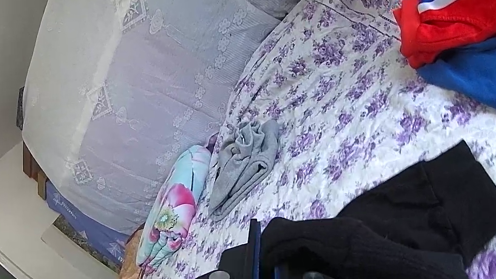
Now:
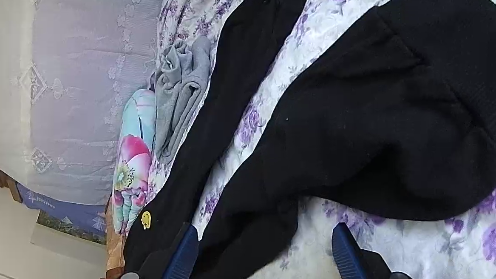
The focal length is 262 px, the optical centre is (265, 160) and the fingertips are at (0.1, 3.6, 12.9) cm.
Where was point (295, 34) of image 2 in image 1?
[363, 156]
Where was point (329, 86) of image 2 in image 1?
[386, 206]
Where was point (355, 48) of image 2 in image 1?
[405, 185]
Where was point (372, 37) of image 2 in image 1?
[417, 181]
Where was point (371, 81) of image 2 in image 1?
[411, 209]
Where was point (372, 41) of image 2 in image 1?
[416, 183]
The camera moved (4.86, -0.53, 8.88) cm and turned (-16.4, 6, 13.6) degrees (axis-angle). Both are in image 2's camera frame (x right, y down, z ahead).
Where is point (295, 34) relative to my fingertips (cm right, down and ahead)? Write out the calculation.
Match in image 1: (363, 156)
Lens distortion: too large to triangulate
Depth by eye ≈ 21.8 cm
Right of the camera ≈ 2.7 cm
Down from the camera ≈ -11.4 cm
From the fingertips = (right, down, depth) - fingertips = (2.7, -11.4, 21.8) - (0.1, 3.6, 12.9) = (2.6, -15.0, 8.9) cm
Between the fingers? no
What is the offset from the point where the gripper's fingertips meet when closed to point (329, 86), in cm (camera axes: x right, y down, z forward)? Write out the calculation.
Match in image 1: (386, 206)
Lens distortion: too large to triangulate
Depth by eye ≈ 13.6 cm
Right of the camera ≈ 3.5 cm
Down from the camera ≈ -4.0 cm
From the fingertips = (right, down, depth) - fingertips = (3.5, -4.0, 13.6) - (0.1, 3.6, 12.9) = (3.4, -7.6, 0.7) cm
Between the fingers? no
